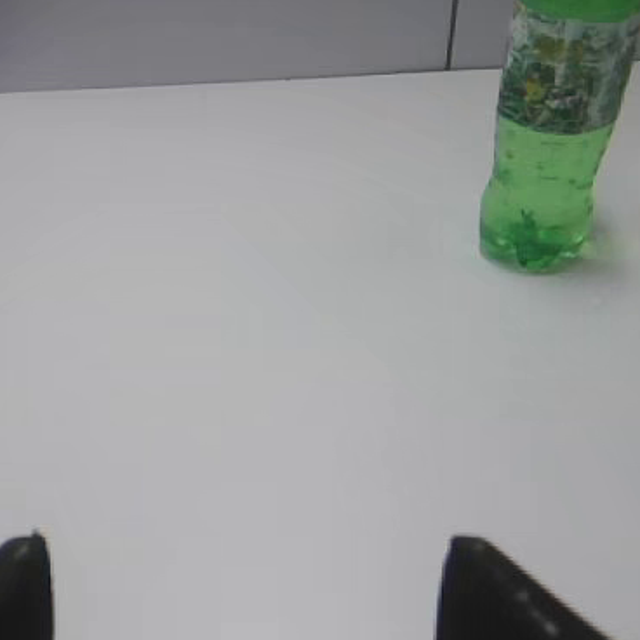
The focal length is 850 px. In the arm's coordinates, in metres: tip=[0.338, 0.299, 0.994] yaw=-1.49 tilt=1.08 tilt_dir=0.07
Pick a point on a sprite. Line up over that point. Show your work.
Sprite: at (553, 129)
Where the gripper would land: below the picture
Error right in the picture: about 0.151 m
Error up in the picture: about 0.297 m
Picture right, in the arm's axes = (cos(yaw), sin(yaw)) = (cos(-1.49), sin(-1.49)) = (0.081, -0.997)
Picture up, in the arm's axes = (-sin(yaw), cos(yaw)) = (0.997, 0.081)
Move = error right * picture right + error up * picture up = 0.151 * (0.081, -0.997) + 0.297 * (0.997, 0.081) = (0.308, -0.126) m
Target = tip + move = (0.338, 0.299) + (0.308, -0.126) = (0.646, 0.173) m
Distance to move = sqrt(0.308^2 + (-0.126)^2) = 0.333 m
Lined up before the move (within 0.02 m)? 0.333 >= 0.02, so no
